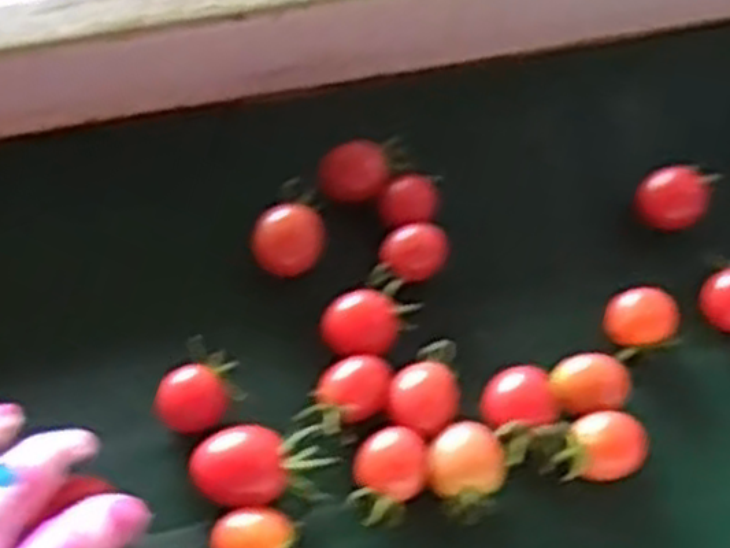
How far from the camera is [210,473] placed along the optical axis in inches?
15.12

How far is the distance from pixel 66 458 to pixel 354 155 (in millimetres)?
177

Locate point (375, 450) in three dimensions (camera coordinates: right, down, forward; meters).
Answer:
(0.004, 0.064, 0.398)

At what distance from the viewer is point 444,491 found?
15.57 inches

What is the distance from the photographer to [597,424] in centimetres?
41.5

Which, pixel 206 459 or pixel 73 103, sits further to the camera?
pixel 73 103

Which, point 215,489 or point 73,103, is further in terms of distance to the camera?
point 73,103

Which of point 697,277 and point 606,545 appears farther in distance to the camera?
point 697,277

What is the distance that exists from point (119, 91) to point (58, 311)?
282 mm

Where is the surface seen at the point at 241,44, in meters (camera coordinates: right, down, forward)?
(-0.052, -0.096, 0.458)

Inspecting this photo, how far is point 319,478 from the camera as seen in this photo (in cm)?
39.8

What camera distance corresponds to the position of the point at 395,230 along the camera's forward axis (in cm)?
44.7

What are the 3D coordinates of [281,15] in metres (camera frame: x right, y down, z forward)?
(-0.035, -0.108, 0.457)

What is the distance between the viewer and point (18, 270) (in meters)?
0.681

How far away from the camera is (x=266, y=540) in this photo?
0.372m

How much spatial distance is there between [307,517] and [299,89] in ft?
0.652

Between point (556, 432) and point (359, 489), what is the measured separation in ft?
0.250

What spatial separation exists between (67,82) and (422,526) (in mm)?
230

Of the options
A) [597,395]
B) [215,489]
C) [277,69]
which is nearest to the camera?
[215,489]

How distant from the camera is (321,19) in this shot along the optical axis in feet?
1.527

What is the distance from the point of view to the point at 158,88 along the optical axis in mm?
463

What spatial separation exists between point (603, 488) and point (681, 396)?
5.5 cm

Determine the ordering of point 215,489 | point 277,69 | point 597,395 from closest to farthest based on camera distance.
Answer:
point 215,489 < point 597,395 < point 277,69
